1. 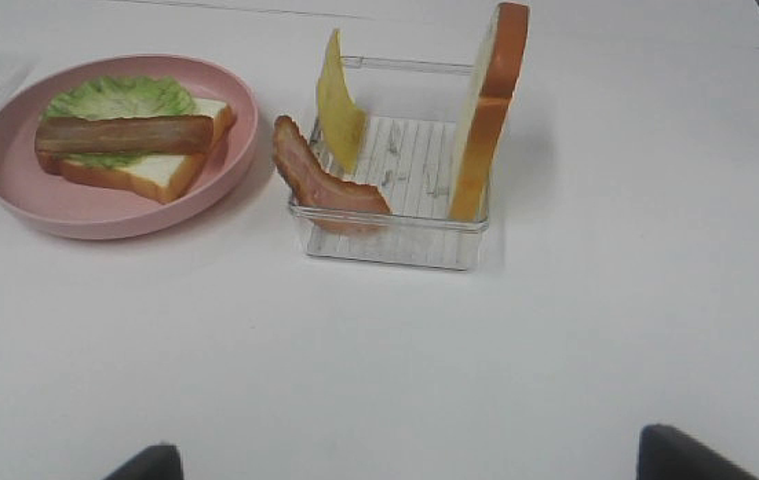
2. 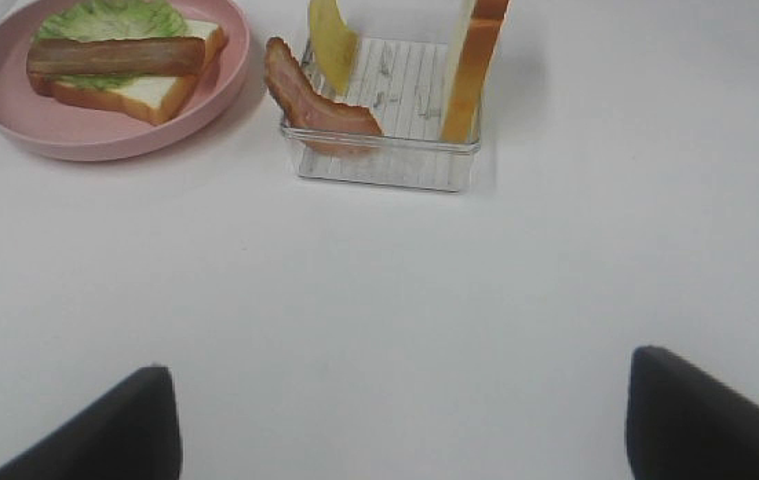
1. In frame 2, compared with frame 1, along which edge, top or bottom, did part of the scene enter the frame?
bottom
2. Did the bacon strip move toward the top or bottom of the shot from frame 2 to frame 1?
bottom
